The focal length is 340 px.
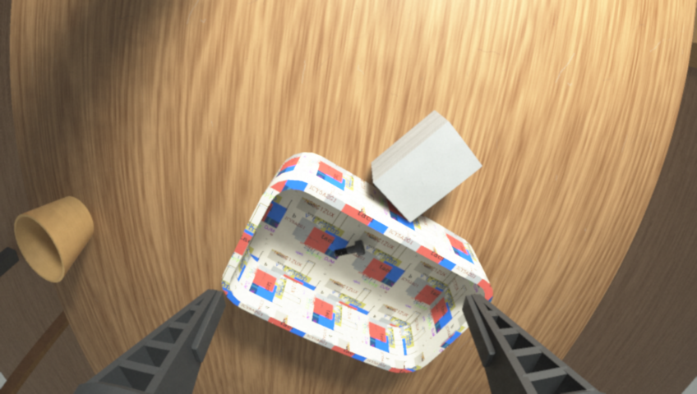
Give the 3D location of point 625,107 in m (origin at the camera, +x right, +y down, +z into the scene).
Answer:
(0.291, -0.094, 0.272)

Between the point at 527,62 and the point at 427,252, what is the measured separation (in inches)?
7.53

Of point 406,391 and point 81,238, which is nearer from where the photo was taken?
point 81,238

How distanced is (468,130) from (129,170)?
345 millimetres

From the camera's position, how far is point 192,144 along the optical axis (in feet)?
1.00

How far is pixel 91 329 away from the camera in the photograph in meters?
0.43

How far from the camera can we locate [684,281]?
60.78 inches

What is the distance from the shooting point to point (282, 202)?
0.32 m

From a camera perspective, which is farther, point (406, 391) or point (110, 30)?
point (406, 391)

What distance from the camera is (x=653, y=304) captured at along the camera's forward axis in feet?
5.31

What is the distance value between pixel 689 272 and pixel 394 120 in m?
2.69

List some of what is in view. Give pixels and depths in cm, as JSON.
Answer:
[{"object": "block", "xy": [423, 166], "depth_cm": 25.6}, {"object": "bolt", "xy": [351, 249], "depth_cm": 33.0}, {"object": "cup", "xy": [62, 229], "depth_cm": 28.6}, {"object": "bin", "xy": [350, 291], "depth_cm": 36.5}]

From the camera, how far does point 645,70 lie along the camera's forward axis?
0.830ft

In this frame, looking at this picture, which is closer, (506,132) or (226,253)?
(506,132)

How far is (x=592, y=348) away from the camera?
69.16 inches

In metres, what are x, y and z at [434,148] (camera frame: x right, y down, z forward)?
(0.064, -0.036, 0.251)

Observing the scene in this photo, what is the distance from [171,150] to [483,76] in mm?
301

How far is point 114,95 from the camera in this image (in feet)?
0.93
